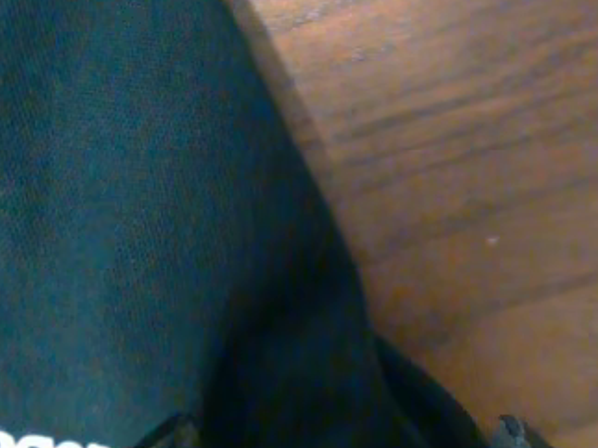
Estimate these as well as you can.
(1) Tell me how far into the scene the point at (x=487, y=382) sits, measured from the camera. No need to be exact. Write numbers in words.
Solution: one hundred fourteen millimetres
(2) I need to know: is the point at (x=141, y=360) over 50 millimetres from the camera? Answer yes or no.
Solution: yes
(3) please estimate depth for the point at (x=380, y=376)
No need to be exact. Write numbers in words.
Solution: one hundred thirteen millimetres
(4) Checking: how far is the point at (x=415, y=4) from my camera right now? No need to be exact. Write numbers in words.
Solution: one hundred twenty-six millimetres
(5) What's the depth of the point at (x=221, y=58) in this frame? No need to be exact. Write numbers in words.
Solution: one hundred twenty-six millimetres
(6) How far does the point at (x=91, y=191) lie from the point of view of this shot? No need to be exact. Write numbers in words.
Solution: one hundred twenty millimetres
